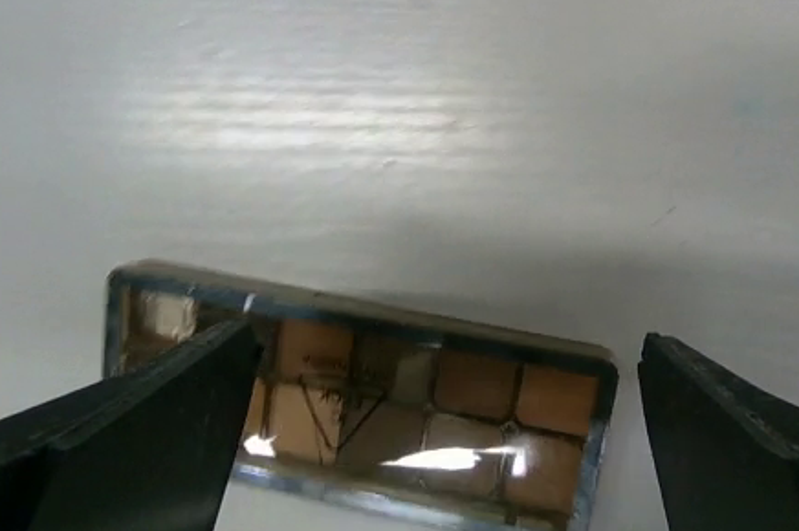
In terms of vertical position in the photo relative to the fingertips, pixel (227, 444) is further down.
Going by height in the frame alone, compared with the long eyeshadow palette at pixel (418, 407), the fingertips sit higher.
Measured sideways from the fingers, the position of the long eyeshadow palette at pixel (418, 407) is 0.7 cm to the left.
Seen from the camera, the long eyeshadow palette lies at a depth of 18.3 cm.
